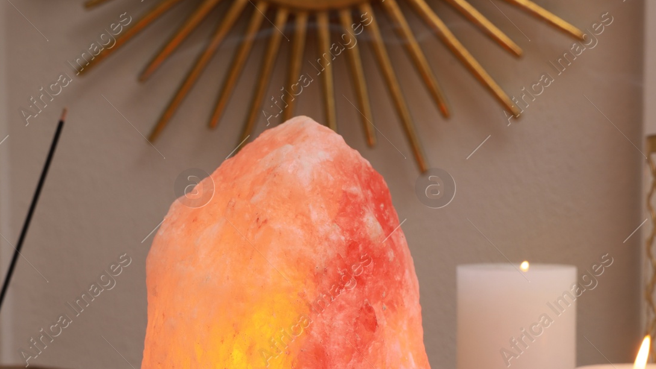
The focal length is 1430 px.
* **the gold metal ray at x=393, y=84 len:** 105 mm
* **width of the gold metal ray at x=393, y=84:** 6 mm
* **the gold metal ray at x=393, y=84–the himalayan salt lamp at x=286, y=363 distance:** 302 mm
